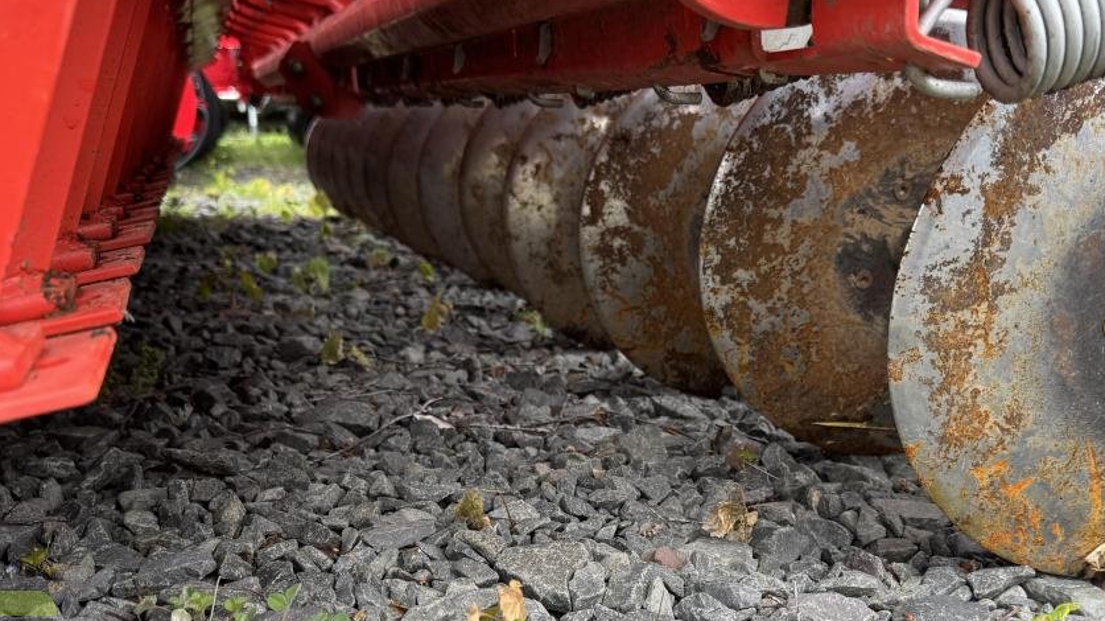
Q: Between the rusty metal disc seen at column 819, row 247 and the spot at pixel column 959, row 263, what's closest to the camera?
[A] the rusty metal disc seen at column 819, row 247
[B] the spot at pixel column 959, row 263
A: B
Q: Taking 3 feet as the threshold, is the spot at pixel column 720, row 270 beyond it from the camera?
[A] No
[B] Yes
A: B
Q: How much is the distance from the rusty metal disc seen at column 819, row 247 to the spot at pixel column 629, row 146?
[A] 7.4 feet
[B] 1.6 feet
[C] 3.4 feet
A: B
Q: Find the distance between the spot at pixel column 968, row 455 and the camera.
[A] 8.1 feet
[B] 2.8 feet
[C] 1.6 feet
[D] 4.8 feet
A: D
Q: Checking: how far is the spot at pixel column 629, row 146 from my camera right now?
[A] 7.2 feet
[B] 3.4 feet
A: A
